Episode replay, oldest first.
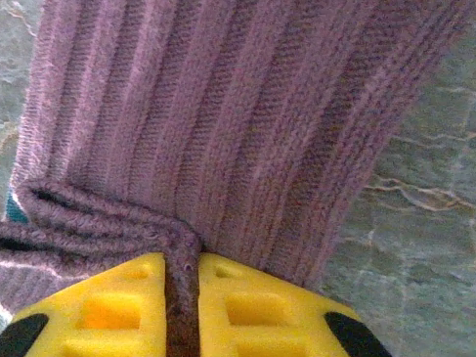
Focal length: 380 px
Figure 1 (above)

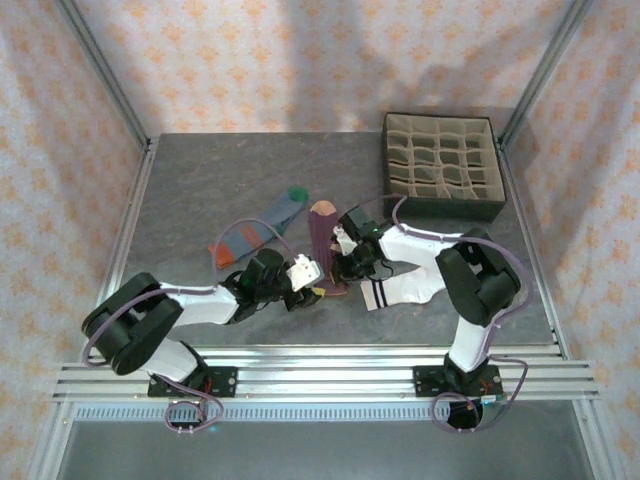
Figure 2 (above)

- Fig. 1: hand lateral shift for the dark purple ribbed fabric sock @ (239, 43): Right 1.0 centimetres.
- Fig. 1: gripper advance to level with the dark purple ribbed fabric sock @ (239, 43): 0.6 centimetres.
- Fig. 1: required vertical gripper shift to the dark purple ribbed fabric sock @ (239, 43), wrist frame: Up 5.5 centimetres.
